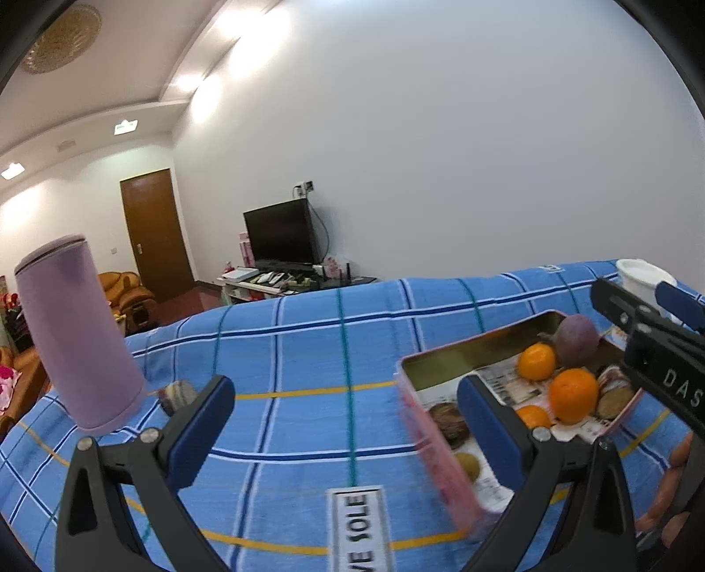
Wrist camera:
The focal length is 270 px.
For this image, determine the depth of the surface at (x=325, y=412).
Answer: 0.231 meters
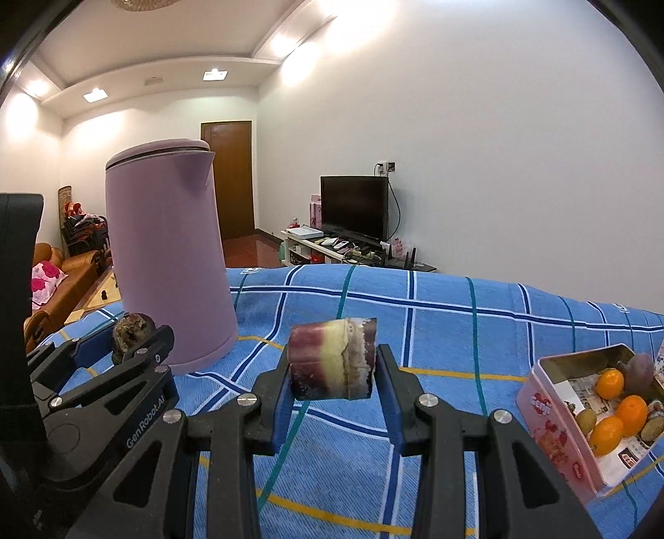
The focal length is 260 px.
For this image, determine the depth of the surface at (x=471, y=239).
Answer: 1.269 meters
